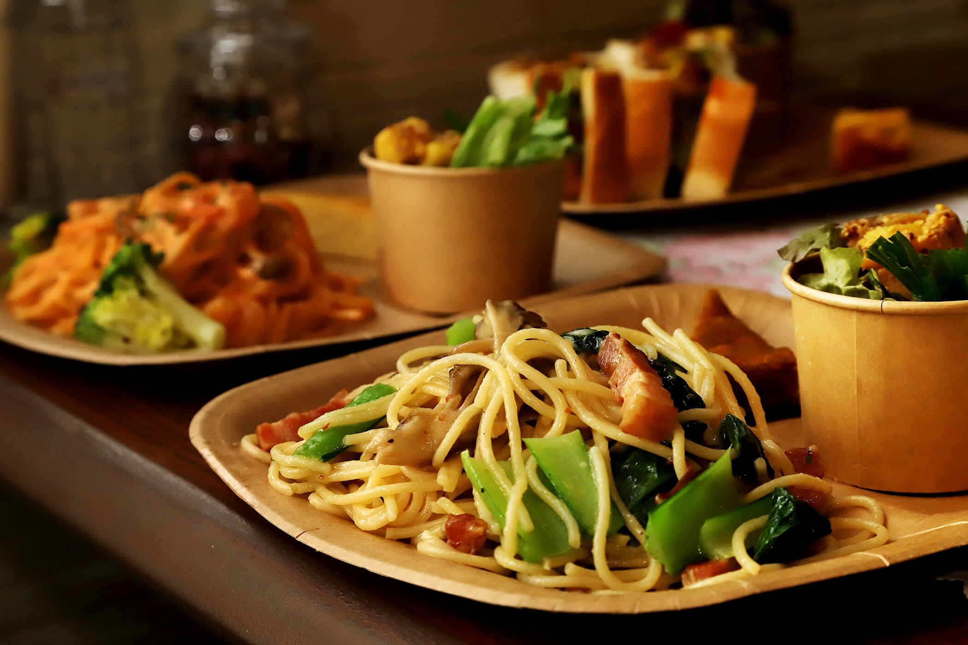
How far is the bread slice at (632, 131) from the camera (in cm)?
140.8
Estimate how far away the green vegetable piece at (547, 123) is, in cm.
121.1
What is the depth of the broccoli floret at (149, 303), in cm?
118.8
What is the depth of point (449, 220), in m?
1.215
